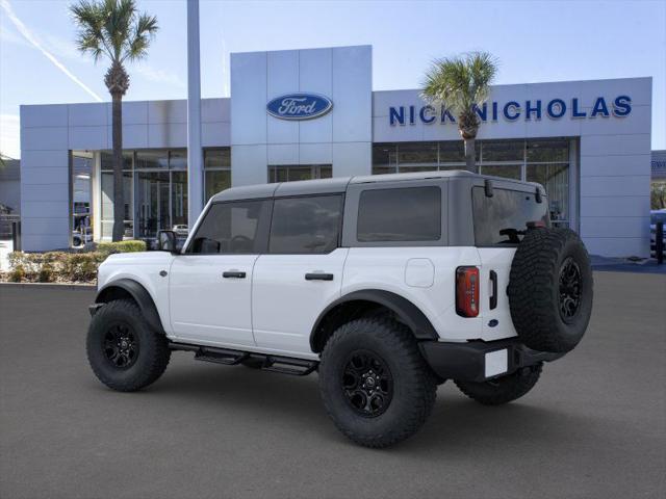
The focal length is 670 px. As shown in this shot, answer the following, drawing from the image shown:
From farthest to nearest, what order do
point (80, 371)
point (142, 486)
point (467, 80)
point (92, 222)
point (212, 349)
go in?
point (92, 222) → point (467, 80) → point (80, 371) → point (212, 349) → point (142, 486)

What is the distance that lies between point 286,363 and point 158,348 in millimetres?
1471

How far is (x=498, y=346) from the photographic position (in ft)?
14.6

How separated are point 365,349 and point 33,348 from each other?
545cm

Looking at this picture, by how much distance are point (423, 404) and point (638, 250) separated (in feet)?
75.6

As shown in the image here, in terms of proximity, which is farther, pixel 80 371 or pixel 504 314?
pixel 80 371

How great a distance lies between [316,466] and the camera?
4.28 metres

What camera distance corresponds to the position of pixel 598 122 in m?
24.5

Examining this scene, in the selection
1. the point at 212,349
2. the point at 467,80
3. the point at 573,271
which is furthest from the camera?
the point at 467,80

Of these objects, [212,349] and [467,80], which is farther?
[467,80]

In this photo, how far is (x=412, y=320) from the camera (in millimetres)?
4395

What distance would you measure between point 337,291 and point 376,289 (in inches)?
13.2

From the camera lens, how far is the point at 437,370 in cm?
436

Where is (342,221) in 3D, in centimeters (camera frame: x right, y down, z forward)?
(7, -21, 504)

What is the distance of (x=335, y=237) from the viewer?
16.6 ft

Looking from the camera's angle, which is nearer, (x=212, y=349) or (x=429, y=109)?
(x=212, y=349)

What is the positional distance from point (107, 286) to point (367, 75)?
67.6ft

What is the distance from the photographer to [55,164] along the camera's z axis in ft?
97.3

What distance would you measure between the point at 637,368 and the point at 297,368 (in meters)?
3.82

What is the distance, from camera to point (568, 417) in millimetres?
5348

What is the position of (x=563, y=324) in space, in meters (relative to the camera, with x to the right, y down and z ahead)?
(1.58, 0.52, 4.59)

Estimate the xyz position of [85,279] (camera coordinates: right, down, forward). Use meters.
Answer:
(-5.96, 0.71, 16.11)

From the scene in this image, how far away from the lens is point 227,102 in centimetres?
2764
